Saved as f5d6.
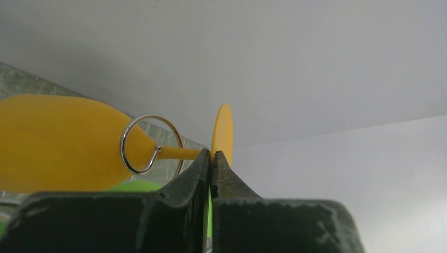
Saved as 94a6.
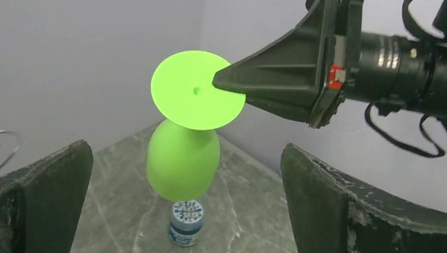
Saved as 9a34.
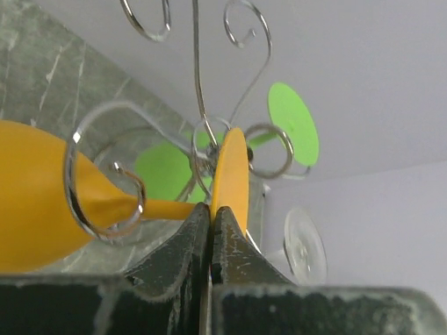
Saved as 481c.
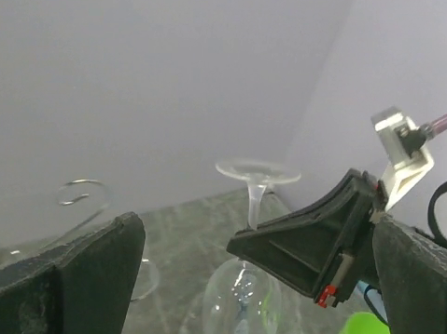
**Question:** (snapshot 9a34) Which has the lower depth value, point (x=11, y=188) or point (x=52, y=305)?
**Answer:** Point (x=52, y=305).

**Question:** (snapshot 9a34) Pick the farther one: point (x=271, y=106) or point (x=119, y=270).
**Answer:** Point (x=119, y=270).

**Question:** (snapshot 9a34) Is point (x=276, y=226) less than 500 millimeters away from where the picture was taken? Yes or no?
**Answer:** No.

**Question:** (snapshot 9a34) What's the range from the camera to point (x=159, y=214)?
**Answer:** 158 millimeters.

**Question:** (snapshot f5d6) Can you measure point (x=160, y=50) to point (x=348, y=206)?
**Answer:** 673 millimeters.

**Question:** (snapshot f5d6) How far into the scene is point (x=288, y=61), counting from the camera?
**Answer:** 399 millimeters.

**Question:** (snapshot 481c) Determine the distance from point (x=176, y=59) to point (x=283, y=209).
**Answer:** 491 millimeters.

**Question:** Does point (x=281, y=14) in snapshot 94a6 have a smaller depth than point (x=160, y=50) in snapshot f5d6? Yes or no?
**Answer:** No.

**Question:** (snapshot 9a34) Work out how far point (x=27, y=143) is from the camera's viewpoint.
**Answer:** 155 millimeters.

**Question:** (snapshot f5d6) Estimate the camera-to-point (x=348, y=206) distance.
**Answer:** 674 millimeters.

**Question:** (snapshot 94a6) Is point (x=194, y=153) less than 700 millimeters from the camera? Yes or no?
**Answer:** Yes.

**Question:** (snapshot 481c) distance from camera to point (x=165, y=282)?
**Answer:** 744 millimeters.

